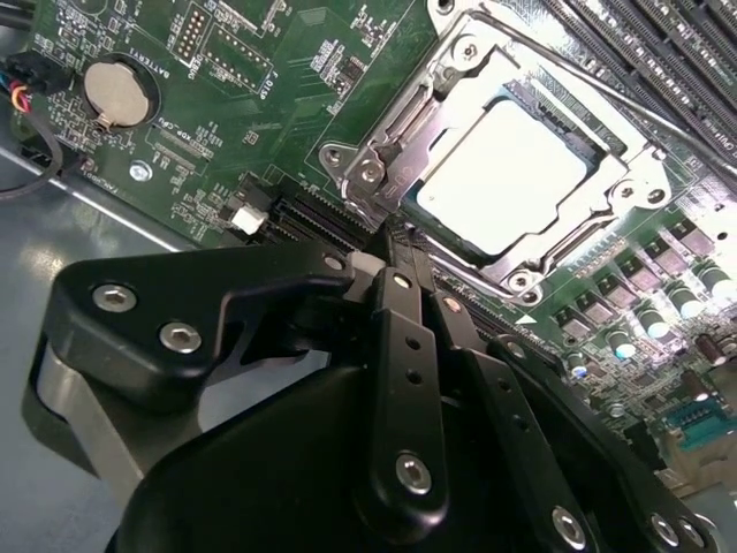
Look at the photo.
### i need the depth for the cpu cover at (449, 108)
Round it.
The camera is 0.13 meters from the cpu cover at (449, 108).

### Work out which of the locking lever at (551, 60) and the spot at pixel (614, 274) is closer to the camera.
The locking lever at (551, 60), I think.

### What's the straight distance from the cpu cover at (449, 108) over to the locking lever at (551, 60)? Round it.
The distance is about 0.03 meters.

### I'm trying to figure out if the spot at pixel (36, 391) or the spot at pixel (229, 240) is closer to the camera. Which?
It looks like the spot at pixel (36, 391) is nearer.

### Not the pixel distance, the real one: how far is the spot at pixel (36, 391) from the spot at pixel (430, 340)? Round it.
~0.07 meters

